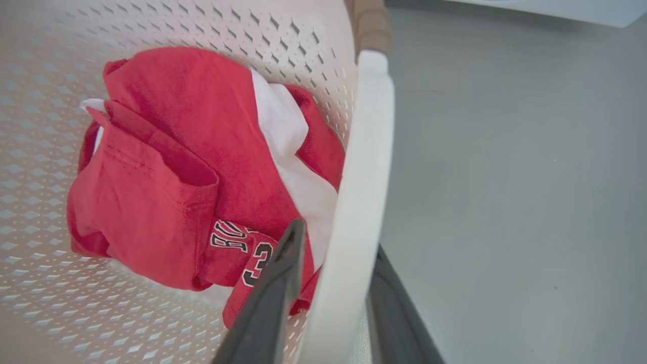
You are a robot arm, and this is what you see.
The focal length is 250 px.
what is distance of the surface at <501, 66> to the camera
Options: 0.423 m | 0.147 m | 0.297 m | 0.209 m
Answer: 0.209 m
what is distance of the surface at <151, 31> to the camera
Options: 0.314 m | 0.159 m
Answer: 0.159 m
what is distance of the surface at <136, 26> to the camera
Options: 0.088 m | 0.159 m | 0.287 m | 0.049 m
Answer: 0.159 m
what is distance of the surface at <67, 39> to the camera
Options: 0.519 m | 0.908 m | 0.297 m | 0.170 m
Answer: 0.170 m
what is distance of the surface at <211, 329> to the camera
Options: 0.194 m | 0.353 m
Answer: 0.194 m
